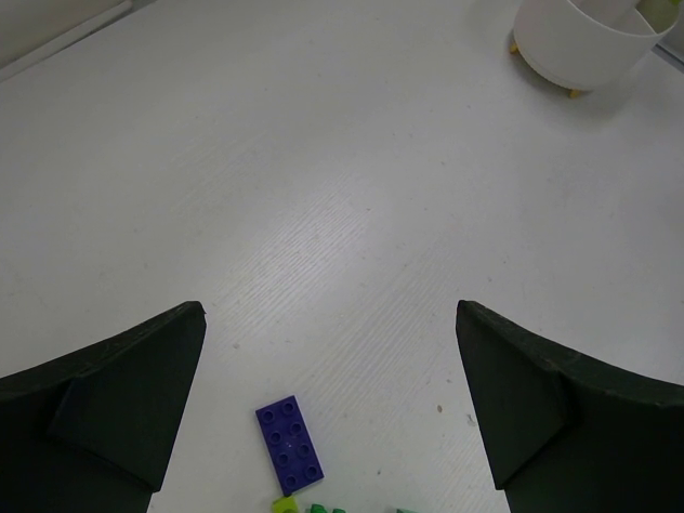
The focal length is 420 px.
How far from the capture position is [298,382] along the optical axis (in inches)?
13.18

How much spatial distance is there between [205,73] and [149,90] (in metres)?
0.057

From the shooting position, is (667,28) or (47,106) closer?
(47,106)

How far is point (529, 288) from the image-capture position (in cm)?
40.0

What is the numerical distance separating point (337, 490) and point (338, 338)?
0.114 metres

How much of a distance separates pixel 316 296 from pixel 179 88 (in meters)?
0.250

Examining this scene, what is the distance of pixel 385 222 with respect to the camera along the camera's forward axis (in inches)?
15.78

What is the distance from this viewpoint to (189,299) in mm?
345

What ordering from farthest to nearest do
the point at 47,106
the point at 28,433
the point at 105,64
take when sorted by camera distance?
the point at 105,64, the point at 47,106, the point at 28,433

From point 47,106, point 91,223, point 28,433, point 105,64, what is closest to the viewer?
point 28,433

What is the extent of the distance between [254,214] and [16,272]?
192 mm

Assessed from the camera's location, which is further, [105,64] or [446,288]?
[105,64]

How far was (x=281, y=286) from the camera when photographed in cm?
36.2

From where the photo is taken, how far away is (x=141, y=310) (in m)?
0.336

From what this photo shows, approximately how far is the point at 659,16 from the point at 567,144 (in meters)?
0.154

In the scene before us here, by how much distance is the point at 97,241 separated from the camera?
351 millimetres

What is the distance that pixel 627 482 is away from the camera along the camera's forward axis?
63 mm

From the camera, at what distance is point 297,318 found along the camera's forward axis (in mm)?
353

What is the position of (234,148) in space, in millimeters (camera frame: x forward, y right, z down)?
(404, -102, -102)

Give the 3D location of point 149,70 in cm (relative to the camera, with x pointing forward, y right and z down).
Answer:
(42.2, -19.1, -18.5)

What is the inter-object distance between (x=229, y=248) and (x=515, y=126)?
0.339 metres

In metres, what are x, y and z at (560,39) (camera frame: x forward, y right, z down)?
(0.443, 0.229, -0.228)
